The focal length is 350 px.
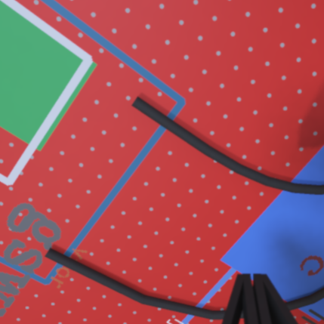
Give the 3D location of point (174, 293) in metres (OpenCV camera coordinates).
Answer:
(0.007, 0.069, 0.184)

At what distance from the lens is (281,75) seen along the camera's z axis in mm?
142

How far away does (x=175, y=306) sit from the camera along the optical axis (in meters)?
0.182

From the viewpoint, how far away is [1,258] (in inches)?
7.19

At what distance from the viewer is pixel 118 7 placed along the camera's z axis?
0.139 metres

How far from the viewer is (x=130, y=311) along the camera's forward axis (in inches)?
7.48

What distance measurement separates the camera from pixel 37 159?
163mm

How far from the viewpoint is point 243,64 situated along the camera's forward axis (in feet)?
0.465

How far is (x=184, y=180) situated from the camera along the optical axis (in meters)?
0.162

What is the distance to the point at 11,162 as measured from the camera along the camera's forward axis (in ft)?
0.540
